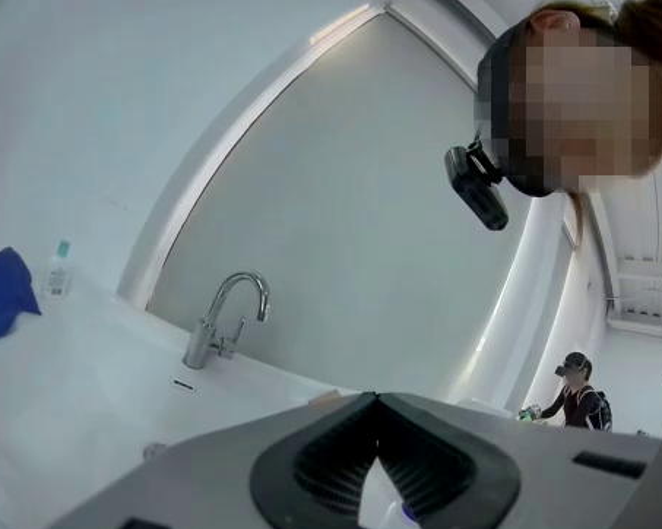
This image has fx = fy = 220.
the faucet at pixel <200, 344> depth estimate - 17.7 in
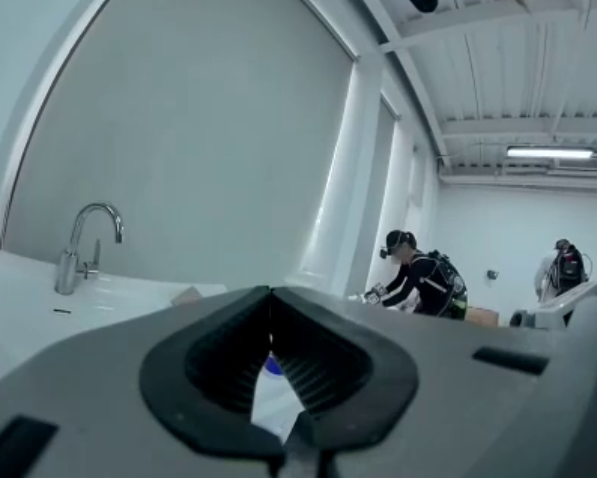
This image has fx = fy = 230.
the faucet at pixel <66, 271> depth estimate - 15.5 in
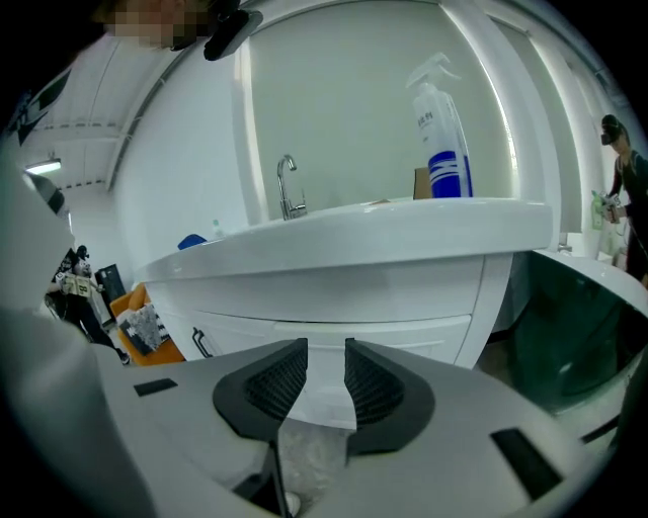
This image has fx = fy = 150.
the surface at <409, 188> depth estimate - 24.9 in
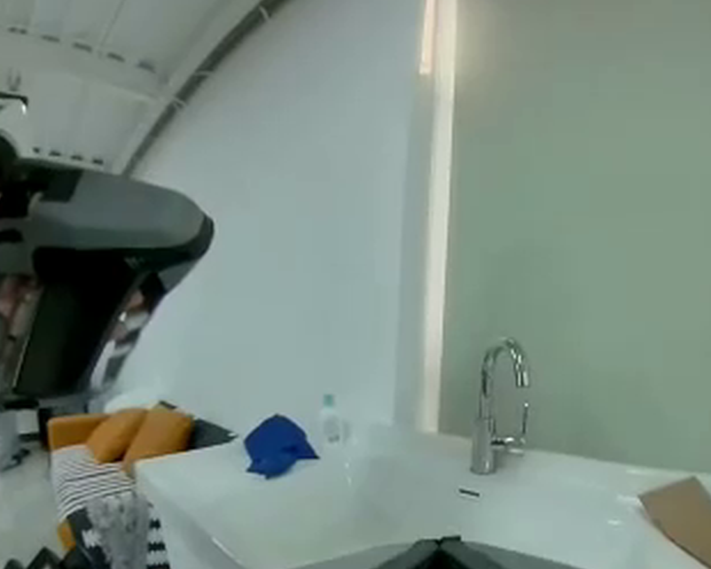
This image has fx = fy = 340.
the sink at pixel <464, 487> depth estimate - 20.2 in
